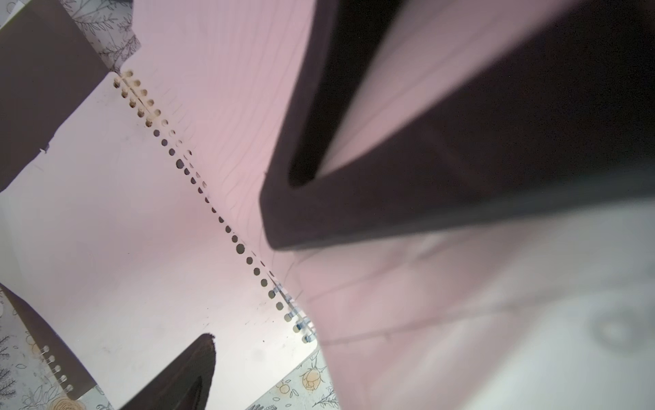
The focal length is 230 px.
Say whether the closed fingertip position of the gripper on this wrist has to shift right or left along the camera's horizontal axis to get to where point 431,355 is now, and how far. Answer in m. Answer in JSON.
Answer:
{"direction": "right", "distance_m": 0.041}

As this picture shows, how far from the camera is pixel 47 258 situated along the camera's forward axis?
8.00 inches

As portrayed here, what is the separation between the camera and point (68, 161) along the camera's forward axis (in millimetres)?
197

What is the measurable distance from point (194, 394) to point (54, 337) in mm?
245

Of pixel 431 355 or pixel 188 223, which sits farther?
pixel 188 223

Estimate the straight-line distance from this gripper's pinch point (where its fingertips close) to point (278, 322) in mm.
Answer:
120

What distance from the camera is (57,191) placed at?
19.9 cm

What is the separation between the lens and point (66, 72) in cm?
19.1

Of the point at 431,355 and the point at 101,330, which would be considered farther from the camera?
the point at 101,330

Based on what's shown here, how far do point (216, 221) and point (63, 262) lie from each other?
0.467 feet

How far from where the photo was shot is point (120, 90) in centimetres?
19.2

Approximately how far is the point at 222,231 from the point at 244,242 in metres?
0.021

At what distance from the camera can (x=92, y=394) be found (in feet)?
0.693

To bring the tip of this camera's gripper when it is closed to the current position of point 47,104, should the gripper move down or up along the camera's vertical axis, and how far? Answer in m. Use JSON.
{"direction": "up", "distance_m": 0.137}

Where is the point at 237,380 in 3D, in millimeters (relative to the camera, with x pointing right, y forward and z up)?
(-73, 205, -141)

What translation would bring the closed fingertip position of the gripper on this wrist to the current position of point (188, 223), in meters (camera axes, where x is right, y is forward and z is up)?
(-0.114, 0.104, 0.042)

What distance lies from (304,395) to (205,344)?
0.162 metres

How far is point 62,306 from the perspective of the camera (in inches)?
8.09

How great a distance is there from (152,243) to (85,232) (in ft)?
0.200

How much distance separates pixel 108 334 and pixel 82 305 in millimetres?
34

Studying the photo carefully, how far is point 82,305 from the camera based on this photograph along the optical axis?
20.5 cm

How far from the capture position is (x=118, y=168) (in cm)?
19.7

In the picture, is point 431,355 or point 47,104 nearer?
point 431,355

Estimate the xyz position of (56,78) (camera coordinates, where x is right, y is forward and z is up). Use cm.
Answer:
(-21.9, 19.1, 10.6)

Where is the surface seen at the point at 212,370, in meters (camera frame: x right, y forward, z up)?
(-0.042, 0.091, -0.058)
